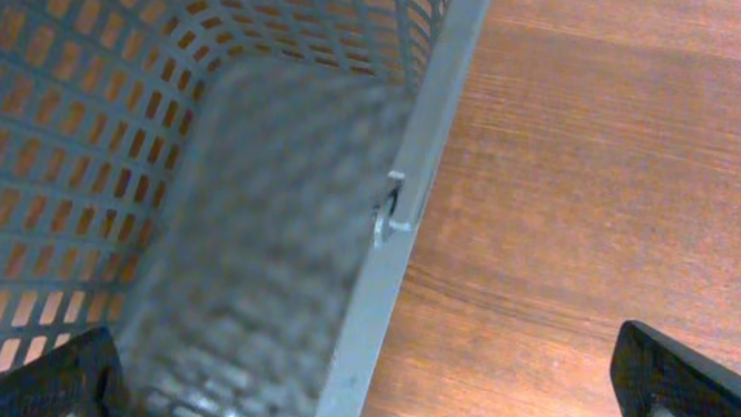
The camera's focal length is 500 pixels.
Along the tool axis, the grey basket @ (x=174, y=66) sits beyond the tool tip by 38 centimetres.
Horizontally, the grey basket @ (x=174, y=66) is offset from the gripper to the left.
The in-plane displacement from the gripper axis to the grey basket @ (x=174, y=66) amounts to 18 centimetres to the left and 4 centimetres down.
